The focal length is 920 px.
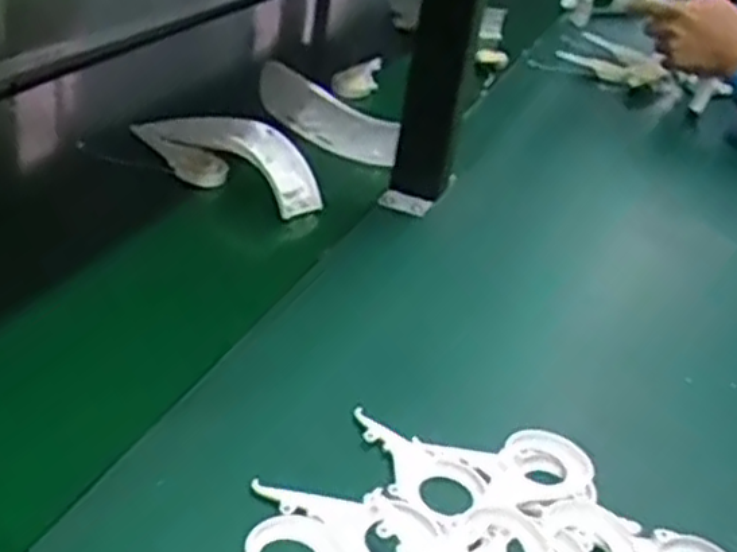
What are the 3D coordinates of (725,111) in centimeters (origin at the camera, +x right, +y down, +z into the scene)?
(47.9, -22.2, 125.0)

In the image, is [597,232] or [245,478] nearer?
[245,478]

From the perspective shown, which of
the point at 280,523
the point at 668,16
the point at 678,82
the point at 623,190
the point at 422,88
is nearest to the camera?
the point at 280,523

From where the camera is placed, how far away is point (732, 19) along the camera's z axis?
46.80 inches

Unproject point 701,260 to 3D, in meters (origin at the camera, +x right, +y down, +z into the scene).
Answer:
(0.356, -0.017, 0.996)

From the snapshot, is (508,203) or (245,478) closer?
(245,478)

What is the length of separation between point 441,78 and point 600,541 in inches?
16.67

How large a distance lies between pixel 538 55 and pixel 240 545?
1129 millimetres

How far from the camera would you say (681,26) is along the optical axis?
1.210m

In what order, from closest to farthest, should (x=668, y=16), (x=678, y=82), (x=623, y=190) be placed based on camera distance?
1. (x=623, y=190)
2. (x=668, y=16)
3. (x=678, y=82)

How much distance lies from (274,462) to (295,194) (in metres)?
0.323

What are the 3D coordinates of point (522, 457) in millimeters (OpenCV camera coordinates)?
(83, 98, 498)

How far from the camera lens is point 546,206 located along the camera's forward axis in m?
1.189

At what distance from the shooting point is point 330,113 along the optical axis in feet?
3.004

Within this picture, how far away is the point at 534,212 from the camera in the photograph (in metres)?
1.215

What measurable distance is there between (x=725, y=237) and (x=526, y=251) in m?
0.368

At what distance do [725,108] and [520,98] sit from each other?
332 millimetres

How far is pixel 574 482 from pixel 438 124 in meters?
0.367

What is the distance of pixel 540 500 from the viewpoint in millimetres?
471

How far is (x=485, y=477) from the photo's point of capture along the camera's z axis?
1.577 feet

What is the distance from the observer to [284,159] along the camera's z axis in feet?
2.537

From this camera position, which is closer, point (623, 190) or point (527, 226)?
point (623, 190)

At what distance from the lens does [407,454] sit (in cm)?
48.8
